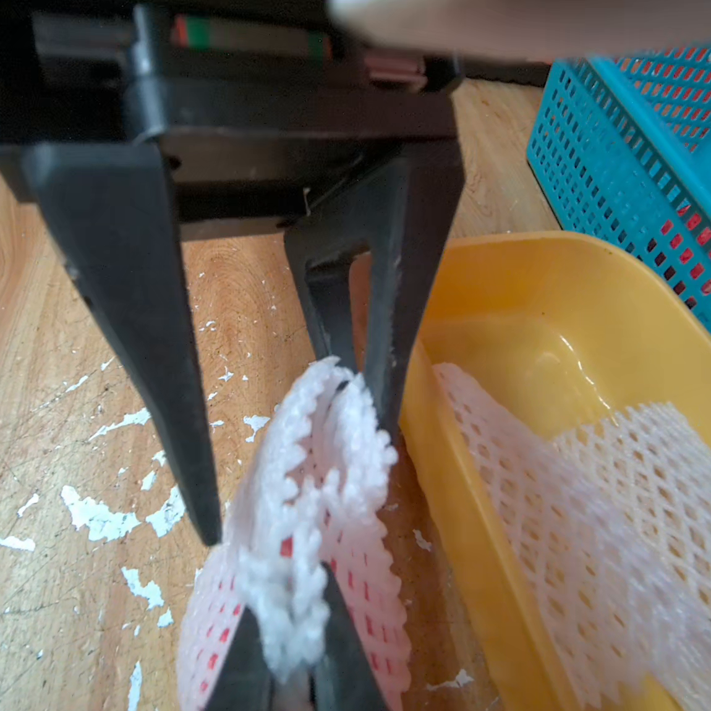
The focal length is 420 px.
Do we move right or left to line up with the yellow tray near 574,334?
I'm going with right.

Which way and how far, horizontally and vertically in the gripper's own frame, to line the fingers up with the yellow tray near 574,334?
You'd move 185 mm right and 28 mm down.

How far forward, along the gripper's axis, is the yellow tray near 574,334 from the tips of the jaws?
Approx. 193 mm.

